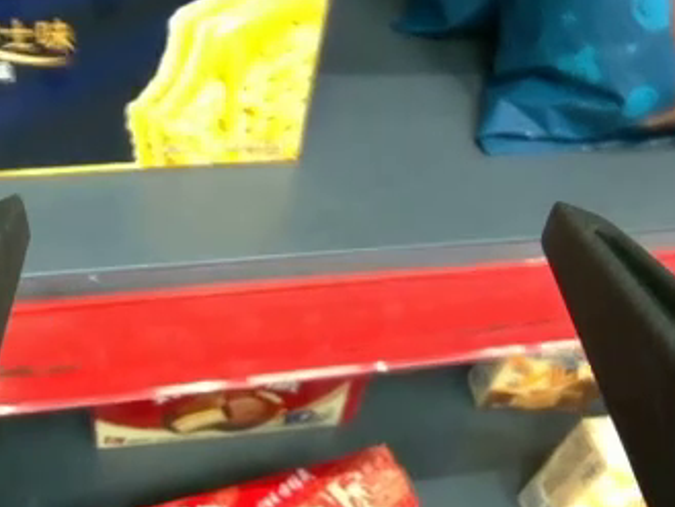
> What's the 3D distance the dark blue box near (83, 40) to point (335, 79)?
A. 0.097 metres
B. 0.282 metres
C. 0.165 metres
C
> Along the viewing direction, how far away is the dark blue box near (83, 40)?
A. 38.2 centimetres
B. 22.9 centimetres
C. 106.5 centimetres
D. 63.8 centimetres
B
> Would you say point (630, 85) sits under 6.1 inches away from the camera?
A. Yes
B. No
B
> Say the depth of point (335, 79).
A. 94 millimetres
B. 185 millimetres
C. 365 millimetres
C
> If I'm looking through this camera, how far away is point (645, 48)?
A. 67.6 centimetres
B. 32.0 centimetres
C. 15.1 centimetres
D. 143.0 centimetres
B
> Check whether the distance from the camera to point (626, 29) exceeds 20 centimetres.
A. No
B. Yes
B
